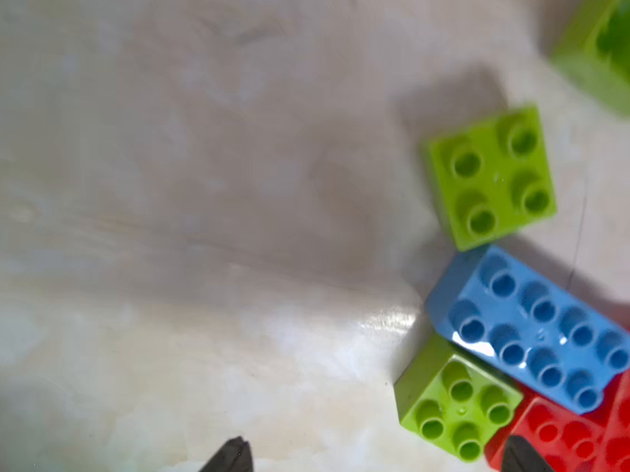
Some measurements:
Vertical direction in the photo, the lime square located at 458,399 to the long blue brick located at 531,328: up.
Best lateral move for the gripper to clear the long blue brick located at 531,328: left.
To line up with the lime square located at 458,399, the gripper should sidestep right.
